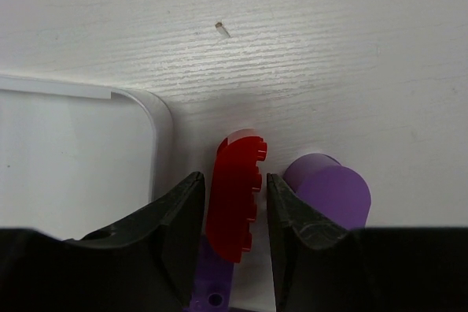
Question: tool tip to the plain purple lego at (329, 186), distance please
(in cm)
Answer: Around 4.5 centimetres, I'd say.

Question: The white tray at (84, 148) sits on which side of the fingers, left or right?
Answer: It's left for the white tray at (84, 148).

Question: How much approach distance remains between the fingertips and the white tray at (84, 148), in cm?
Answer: That'd be 2.2 centimetres.

